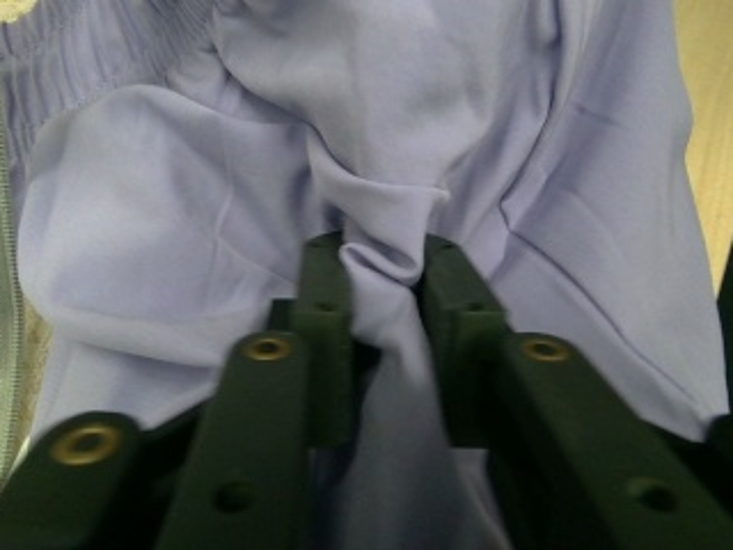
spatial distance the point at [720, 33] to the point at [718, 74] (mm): 17
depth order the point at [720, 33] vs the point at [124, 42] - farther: point at [720, 33]
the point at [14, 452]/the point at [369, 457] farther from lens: point at [14, 452]
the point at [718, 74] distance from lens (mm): 174
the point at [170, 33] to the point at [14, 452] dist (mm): 102
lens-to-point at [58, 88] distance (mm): 103
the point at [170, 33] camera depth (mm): 106
